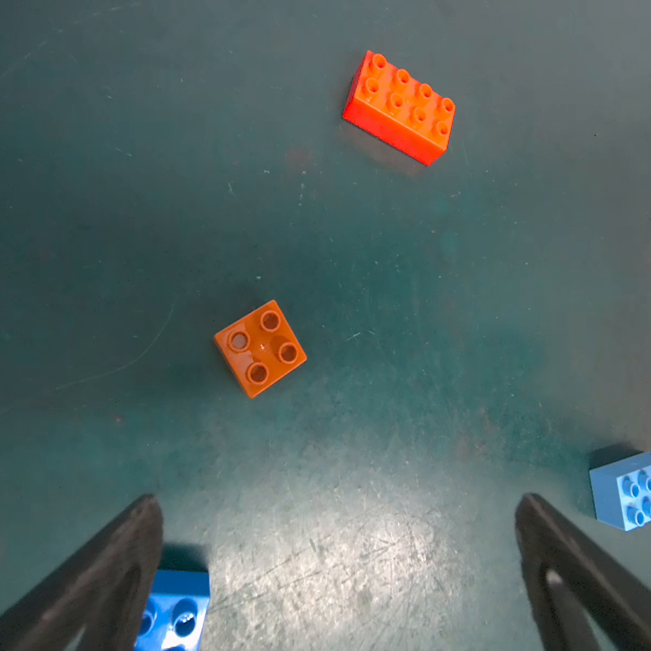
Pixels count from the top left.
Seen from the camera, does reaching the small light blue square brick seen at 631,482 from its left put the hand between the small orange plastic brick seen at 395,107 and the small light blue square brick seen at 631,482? yes
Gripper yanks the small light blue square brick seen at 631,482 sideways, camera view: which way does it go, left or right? left
